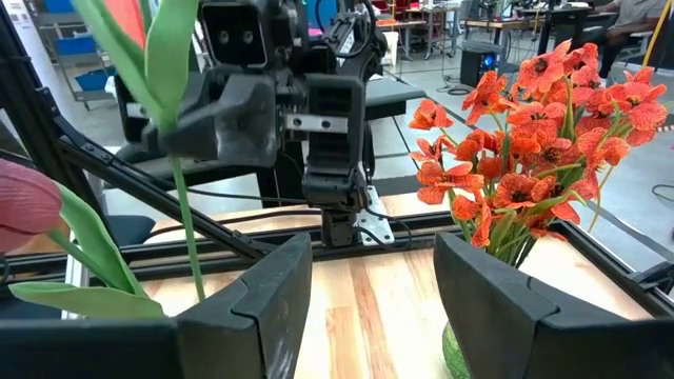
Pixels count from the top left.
**Question:** Would a rightward sideways sweep of the gripper, in the camera's view, be the direction that could clip the green leaf seen at 92,301?
**Answer:** No

**Question:** If the gripper moves right in the camera's view, relative to the green leaf seen at 92,301 is it heading toward it or away from it?
**Answer:** Away from it

**Question:** Which side should I shove the dark red tulip seen at 28,191 from, right or left, so it slides out of the frame across the closer side edge?
**Answer:** Right

